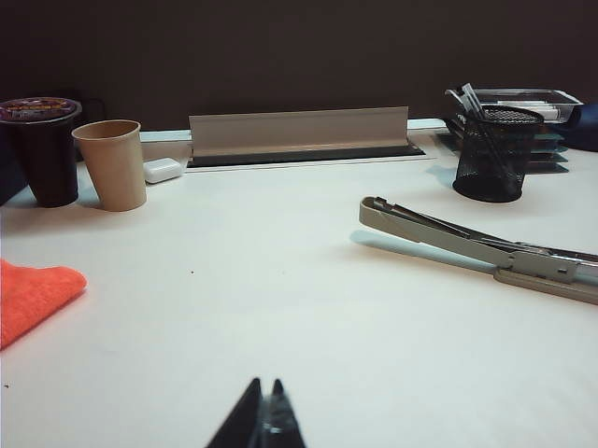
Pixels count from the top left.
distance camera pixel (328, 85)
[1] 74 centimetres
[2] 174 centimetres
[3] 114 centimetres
1
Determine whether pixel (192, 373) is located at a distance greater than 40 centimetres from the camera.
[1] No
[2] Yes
1
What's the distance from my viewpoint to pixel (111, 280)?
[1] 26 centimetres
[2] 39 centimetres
2
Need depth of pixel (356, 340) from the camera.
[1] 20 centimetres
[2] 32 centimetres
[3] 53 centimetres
2
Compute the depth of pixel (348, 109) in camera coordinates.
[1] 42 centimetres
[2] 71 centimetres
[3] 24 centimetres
2
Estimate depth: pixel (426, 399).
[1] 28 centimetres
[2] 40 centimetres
1
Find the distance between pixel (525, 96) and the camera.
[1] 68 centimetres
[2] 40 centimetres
1
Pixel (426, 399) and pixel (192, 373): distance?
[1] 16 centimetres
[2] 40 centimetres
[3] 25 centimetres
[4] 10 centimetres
1
